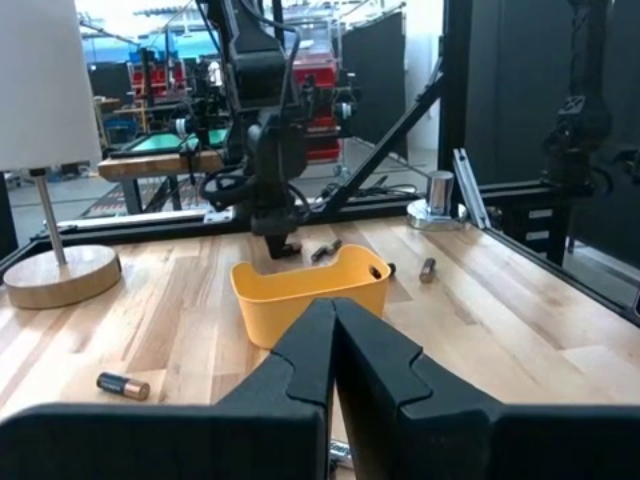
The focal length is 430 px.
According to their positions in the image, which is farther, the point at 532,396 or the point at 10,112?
the point at 10,112

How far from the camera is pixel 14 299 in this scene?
51.6cm

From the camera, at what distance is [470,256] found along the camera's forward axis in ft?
1.966

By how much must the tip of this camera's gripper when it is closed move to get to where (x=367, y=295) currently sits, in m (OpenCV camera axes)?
(0.040, 0.032, 0.301)

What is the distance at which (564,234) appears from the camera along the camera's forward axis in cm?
80.7

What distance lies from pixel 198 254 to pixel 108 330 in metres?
0.218

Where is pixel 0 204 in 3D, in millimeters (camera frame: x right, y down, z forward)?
(-2138, -237, 2761)

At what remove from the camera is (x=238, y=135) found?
2.200 feet

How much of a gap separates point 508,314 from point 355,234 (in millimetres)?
297

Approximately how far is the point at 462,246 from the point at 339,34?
12.808 feet

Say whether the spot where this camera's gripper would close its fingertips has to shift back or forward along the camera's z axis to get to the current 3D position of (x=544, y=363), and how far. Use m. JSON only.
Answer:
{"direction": "forward", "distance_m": 0.270}

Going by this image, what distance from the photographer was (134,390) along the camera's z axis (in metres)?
0.356

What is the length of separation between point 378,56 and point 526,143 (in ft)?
7.148

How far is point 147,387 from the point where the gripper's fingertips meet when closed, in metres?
0.316

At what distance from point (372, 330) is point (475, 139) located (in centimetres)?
248.3

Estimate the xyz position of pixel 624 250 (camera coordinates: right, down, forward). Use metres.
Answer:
(1.178, 0.039, 1.718)

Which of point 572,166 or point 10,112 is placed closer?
point 10,112

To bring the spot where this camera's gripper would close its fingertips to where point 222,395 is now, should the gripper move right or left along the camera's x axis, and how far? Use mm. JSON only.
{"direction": "left", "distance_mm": 87}

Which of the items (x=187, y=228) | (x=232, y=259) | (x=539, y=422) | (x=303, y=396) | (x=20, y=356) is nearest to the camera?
(x=539, y=422)

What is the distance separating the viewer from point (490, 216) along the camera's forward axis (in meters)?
0.747

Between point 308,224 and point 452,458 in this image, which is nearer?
point 452,458

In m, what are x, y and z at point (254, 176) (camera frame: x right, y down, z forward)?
(-0.087, -0.083, 0.563)

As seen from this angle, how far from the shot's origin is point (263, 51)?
0.510 meters

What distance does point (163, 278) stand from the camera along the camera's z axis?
58.2 centimetres

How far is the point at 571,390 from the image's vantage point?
348 millimetres

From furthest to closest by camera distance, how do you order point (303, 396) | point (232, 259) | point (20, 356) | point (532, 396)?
point (232, 259), point (20, 356), point (532, 396), point (303, 396)

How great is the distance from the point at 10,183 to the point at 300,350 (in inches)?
163.59
